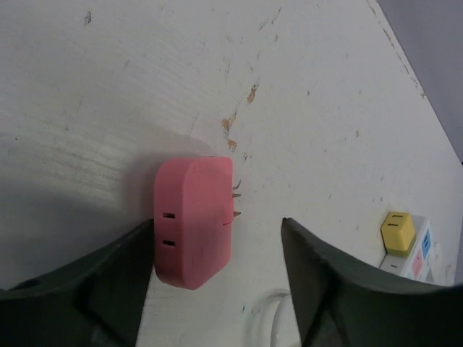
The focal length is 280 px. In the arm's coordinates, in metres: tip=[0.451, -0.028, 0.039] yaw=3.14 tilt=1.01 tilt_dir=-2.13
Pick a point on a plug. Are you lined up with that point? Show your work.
Plug: pixel (195, 213)
Going straight down, the gripper lands at: (215, 221)
Offset right in the image: about -0.015 m
Offset up in the image: about 0.006 m
Image right, in the arm's axes = (cos(yaw), sin(yaw)) = (cos(3.14), sin(3.14)) = (-1.000, 0.002)
Image up, in the arm's axes = (-sin(yaw), cos(yaw)) = (-0.002, -1.000)
Move = offset right * image right + offset up * image up = -0.015 * (-1.000, 0.002) + 0.006 * (-0.002, -1.000) = (0.015, -0.006) m
Goal = tip + move = (0.451, -0.028) + (0.015, -0.006) = (0.466, -0.034) m
Length of the move = sqrt(0.015^2 + (-0.006)^2) = 0.016 m
Lined up (within 0.02 m)? 0.016 < 0.02, so yes
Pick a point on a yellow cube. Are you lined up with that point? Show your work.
Yellow cube: pixel (398, 229)
Going straight down, the gripper lands at: (215, 221)
Offset right in the image: about 0.290 m
Offset up in the image: about -0.051 m
Image right, in the arm's axes = (cos(yaw), sin(yaw)) = (cos(3.14), sin(3.14)) = (-1.000, 0.002)
Image up, in the arm's axes = (-sin(yaw), cos(yaw)) = (-0.002, -1.000)
Move = offset right * image right + offset up * image up = 0.290 * (-1.000, 0.002) + (-0.051) * (-0.002, -1.000) = (-0.290, 0.052) m
Goal = tip + move = (0.451, -0.028) + (-0.290, 0.052) = (0.161, 0.024) m
Length of the move = sqrt((-0.290)^2 + 0.052^2) = 0.295 m
Lined up (within 0.02 m)? 0.295 >= 0.02, so no
